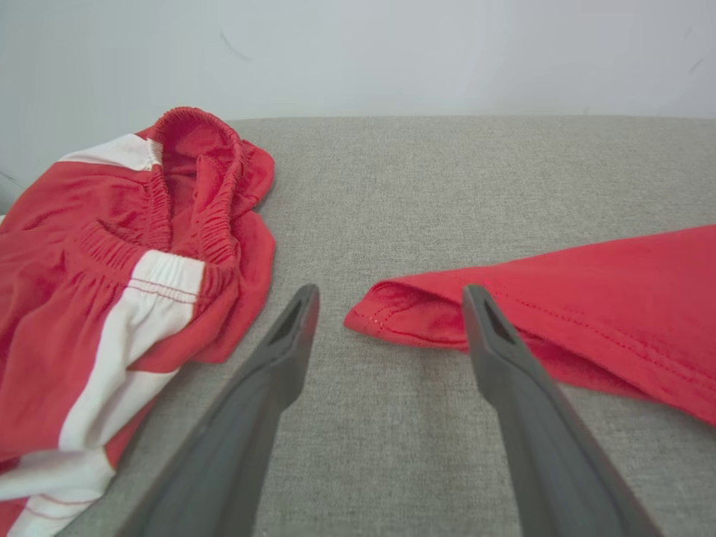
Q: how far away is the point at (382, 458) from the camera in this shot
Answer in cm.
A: 12.7
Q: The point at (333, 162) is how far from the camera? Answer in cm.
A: 25.2
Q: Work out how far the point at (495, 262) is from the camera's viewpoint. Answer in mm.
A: 173
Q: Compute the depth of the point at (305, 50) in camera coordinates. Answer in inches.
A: 16.4
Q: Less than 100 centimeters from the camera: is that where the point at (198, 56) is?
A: Yes
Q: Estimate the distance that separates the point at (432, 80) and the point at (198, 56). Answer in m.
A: 0.280
